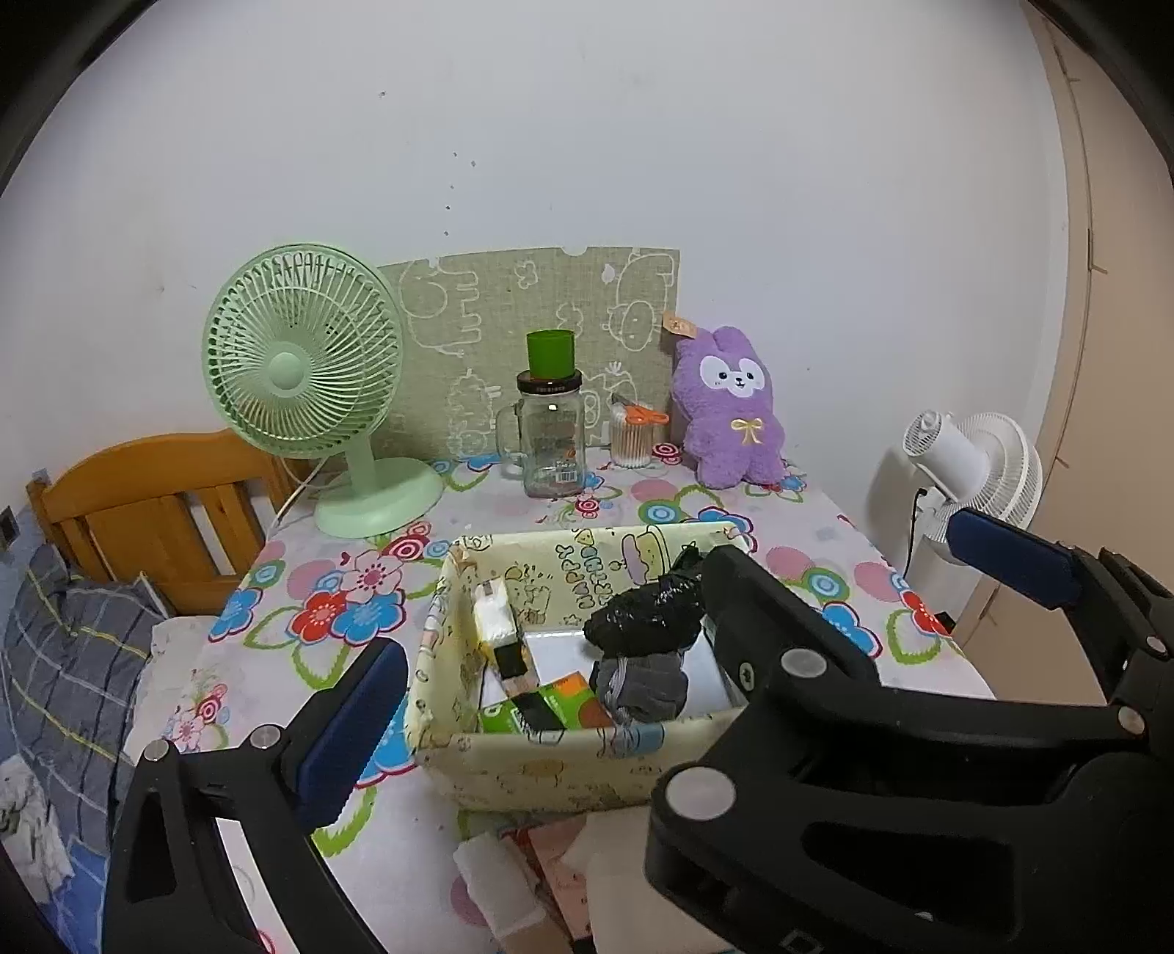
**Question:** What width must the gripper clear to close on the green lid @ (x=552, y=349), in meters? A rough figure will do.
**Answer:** around 0.05 m

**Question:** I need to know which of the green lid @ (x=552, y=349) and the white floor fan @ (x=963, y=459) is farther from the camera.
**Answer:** the white floor fan

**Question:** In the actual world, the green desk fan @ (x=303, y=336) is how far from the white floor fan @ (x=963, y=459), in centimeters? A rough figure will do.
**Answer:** around 88 cm

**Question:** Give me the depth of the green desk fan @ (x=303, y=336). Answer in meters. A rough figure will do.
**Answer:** around 0.31 m

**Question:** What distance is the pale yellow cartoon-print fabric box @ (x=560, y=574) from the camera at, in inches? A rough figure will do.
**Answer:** around 12 in

